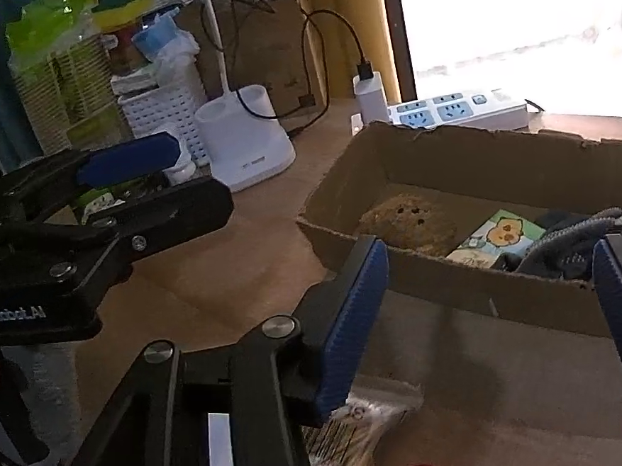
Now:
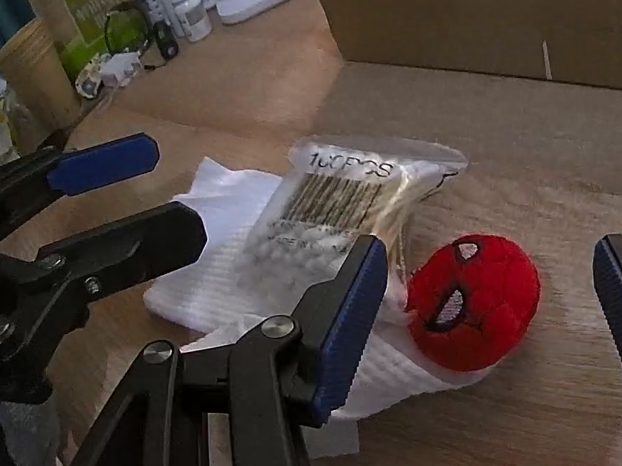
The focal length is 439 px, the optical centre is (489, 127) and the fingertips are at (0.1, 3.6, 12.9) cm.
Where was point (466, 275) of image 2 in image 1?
out of view
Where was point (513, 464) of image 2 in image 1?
out of view
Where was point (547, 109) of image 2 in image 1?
[491, 348]
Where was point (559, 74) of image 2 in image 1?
[503, 315]
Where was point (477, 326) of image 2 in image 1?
out of view
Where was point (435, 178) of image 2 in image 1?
[398, 415]
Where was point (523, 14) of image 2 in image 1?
[470, 282]
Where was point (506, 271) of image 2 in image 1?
out of view
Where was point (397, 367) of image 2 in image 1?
out of view
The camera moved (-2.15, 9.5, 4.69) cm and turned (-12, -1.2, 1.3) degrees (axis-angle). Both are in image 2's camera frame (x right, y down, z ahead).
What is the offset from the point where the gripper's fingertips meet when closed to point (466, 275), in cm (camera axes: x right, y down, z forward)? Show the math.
Match in image 1: out of view, so can't triangulate
Depth by eye ≈ 13.6 cm
Right of the camera ≈ -0.7 cm
Down from the camera ≈ 4.8 cm
Offset = (right, down, depth) - fingertips = (-0.7, 4.8, 13.6) - (0.1, 3.6, 12.9) = (-0.8, 1.2, 0.7) cm
Between the fingers? maybe
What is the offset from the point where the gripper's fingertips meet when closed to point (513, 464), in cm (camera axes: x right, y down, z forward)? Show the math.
Match in image 1: out of view, so can't triangulate
Depth by eye ≈ 11.1 cm
Right of the camera ≈ 0.8 cm
Down from the camera ≈ 11.0 cm
Offset = (right, down, depth) - fingertips = (0.8, 11.0, 11.1) - (0.1, 3.6, 12.9) = (0.7, 7.4, -1.8) cm
Between the fingers? no
